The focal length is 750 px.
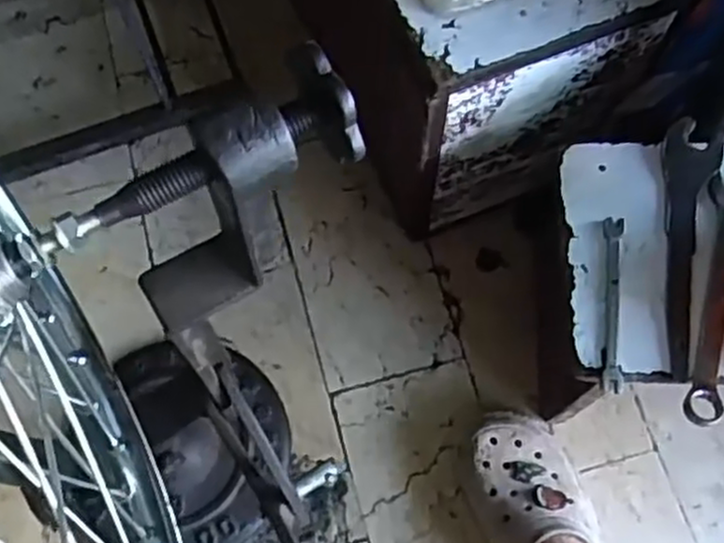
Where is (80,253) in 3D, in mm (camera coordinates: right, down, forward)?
(-297, -19, 790)

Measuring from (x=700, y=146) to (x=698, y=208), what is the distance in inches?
1.96

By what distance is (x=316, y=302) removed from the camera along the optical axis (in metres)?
0.814

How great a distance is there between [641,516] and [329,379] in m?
0.337

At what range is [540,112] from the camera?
0.674 meters

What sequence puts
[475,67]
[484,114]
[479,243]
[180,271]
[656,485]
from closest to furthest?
[180,271] < [475,67] < [484,114] < [656,485] < [479,243]

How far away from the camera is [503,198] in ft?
2.641

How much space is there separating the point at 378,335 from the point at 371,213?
14.2cm

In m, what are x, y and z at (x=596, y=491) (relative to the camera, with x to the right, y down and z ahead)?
(0.233, 0.218, 0.746)

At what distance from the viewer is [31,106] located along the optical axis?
90.0cm

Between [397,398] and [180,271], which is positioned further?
[397,398]

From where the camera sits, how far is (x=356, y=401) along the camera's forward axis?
2.552ft

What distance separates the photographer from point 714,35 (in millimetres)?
592

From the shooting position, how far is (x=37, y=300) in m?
0.523

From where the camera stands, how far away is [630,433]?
75.8 cm

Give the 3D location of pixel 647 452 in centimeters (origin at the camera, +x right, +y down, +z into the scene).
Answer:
(28.5, 18.1, 74.9)

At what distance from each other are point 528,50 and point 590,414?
0.383 metres

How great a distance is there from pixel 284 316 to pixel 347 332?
0.072 metres

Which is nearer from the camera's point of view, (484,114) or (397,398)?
(484,114)

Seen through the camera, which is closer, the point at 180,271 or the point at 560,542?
the point at 180,271

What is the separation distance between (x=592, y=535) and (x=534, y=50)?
17.06 inches

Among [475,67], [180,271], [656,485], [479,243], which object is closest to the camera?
[180,271]

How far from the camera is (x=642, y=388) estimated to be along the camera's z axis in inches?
30.12
